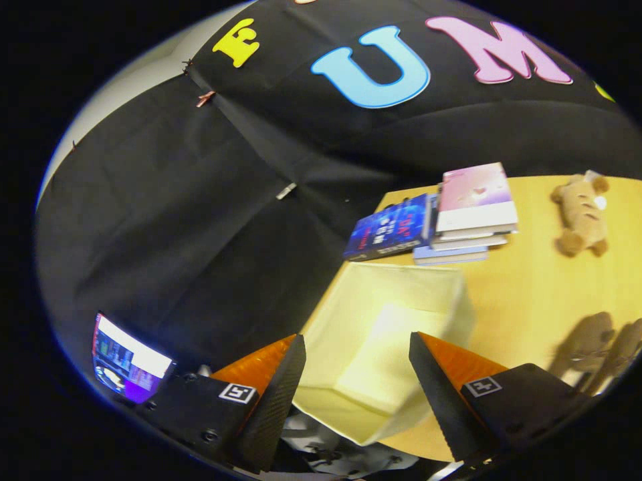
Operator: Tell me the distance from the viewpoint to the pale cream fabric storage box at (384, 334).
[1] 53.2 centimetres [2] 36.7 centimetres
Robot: 2
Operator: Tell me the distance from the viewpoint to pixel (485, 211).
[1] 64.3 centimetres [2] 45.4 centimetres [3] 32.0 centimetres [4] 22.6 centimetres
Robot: 3
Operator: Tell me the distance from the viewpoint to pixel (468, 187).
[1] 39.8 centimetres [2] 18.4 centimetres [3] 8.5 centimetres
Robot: 1
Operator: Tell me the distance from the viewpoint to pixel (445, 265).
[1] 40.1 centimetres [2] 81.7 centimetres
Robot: 1
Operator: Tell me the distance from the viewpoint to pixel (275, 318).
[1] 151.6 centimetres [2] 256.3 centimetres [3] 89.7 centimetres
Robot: 3
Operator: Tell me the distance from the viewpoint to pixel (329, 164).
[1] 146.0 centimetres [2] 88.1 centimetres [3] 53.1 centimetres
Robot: 2
